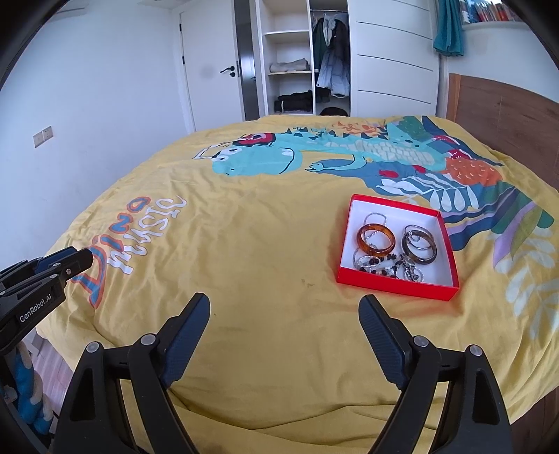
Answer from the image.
Prompt: Could you estimate how far point (230, 121) is from the camera?
Response: Maybe 186 cm.

Prompt: Could you estimate how far point (429, 191) is from the camera?
Response: Maybe 48 cm.

Prompt: Could you estimate how far point (429, 225) is from the camera?
Response: Maybe 39 cm.

Prompt: Could you estimate how far point (170, 290) is from the camera?
Response: Maybe 32 cm.

Prompt: Could you estimate how far point (179, 261) is from the camera?
Response: Maybe 37 cm.

Prompt: Could you estimate how far point (181, 193) is from the camera?
Response: Maybe 56 cm.

Prompt: Range to point (338, 118)?
Response: Approximately 114 cm.

Prompt: Find the distance between point (429, 191) and point (179, 261).
Response: It comes to 63 cm.

